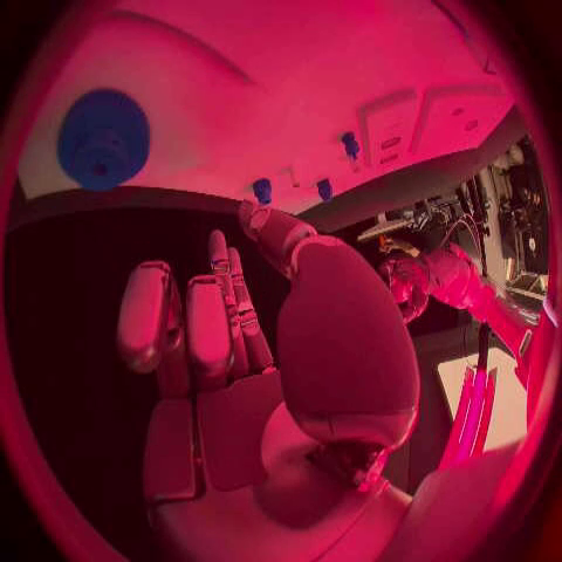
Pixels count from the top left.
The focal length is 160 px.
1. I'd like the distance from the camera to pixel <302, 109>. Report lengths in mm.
Approximately 88 mm.
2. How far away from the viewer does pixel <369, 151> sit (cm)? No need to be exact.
Approximately 14 cm.
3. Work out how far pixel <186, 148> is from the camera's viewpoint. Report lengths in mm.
Its depth is about 90 mm.
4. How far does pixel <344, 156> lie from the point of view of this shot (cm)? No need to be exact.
15 cm.
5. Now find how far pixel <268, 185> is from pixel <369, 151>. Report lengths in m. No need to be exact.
It's about 0.12 m.
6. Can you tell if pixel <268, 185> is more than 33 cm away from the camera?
nope
